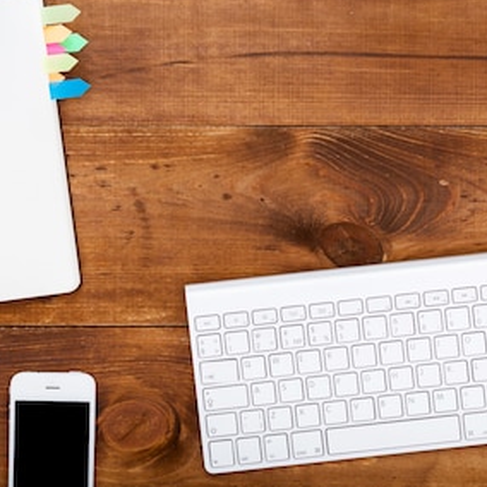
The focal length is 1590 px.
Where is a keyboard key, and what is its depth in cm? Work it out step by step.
Pixel: (393, 434)
Edges: (328, 441), (458, 427)
Size in pixels = sqrt((458 - 328)^2 + (441 - 427)^2) = 131 px
True size ≈ 9.0 cm
Depth = focal length * true size / size in pixels = 1590 * 9.0 / 131 = 109.2 cm
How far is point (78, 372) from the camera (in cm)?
110.6
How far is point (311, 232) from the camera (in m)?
1.111
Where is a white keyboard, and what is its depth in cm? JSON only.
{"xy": [398, 359], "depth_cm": 109.6}
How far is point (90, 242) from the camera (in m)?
1.110
